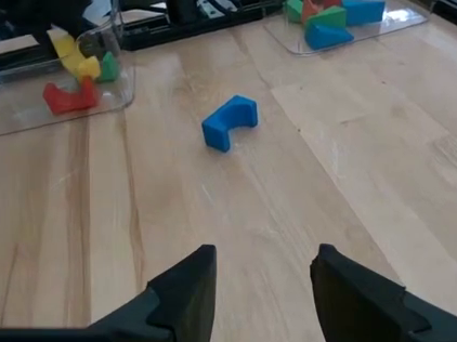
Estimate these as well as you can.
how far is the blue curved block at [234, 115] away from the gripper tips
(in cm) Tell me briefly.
The separation between the fingertips and the blue curved block at [234, 115] measures 30.4 cm.
